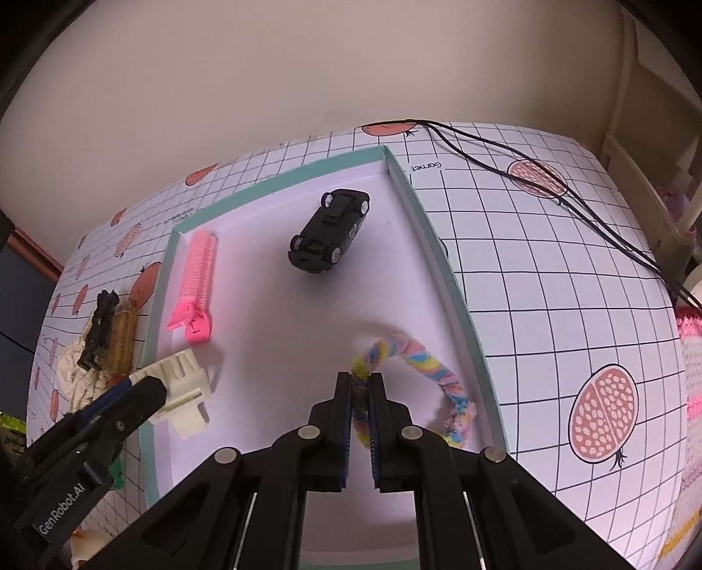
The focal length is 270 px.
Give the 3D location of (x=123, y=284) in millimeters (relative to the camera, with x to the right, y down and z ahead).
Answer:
(-323, -35, 272)

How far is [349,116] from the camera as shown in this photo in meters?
0.315

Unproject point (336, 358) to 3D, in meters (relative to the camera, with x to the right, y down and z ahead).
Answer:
(-0.012, 0.030, 0.164)

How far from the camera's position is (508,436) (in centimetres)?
12.3

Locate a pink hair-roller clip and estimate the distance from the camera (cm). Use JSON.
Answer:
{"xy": [200, 281], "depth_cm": 19.5}

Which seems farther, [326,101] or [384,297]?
[326,101]

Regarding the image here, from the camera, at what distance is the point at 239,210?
0.236 m

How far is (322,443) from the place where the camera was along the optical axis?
7.7 centimetres

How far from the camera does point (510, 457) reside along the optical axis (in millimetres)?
64

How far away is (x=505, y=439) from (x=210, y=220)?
0.976ft

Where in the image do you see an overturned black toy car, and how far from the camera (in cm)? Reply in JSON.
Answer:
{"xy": [329, 233], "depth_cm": 17.5}

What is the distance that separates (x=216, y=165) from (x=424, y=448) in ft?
1.450

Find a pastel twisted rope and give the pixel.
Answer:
(439, 368)

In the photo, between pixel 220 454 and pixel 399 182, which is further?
pixel 399 182

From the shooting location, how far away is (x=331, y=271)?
0.629 feet

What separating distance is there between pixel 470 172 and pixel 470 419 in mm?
211

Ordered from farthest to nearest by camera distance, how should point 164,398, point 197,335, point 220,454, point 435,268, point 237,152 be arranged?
point 237,152
point 197,335
point 435,268
point 164,398
point 220,454

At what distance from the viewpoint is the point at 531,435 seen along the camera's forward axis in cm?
11.9

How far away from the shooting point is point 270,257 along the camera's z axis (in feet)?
0.693

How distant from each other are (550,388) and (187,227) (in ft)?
1.121
